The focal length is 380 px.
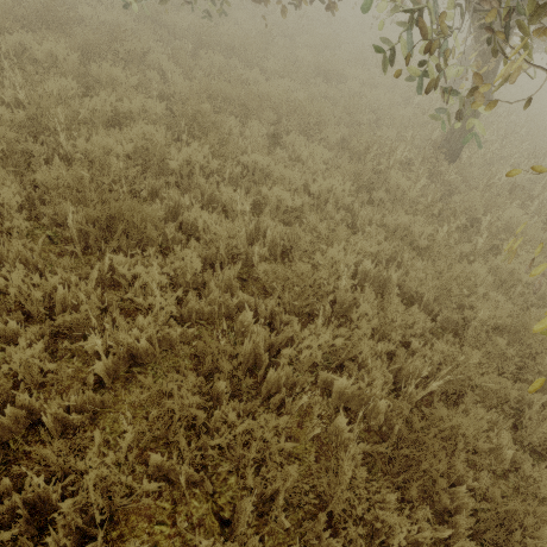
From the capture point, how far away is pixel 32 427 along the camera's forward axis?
2831 millimetres

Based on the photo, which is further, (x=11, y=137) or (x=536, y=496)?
(x=11, y=137)

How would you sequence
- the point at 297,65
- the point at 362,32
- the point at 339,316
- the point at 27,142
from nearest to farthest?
the point at 339,316 < the point at 27,142 < the point at 297,65 < the point at 362,32

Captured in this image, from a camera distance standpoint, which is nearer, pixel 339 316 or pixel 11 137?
pixel 339 316

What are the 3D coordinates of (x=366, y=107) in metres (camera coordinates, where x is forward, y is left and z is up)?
(9.16, -2.24, 3.83)

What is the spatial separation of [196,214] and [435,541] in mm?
3846

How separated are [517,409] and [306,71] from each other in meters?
8.43

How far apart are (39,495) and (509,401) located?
4.26 meters

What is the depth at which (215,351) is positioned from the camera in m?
3.06

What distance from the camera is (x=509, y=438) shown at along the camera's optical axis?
9.95ft

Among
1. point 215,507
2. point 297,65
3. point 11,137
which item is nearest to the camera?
point 215,507

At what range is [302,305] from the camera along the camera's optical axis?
13.0ft

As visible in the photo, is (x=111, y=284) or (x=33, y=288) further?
(x=111, y=284)

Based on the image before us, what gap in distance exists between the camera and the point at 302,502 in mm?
2562

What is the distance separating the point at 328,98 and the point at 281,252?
5.71 meters

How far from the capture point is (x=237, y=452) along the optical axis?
8.98ft

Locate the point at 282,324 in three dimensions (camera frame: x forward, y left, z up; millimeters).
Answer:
(3703, -103, -510)

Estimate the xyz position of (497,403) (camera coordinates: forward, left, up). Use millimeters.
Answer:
(3754, -2428, -1410)

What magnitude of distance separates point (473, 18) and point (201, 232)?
5714mm

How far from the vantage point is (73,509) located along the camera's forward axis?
2.12 metres

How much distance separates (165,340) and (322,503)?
1.89 meters

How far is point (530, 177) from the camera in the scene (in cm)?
779

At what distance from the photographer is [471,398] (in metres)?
3.49
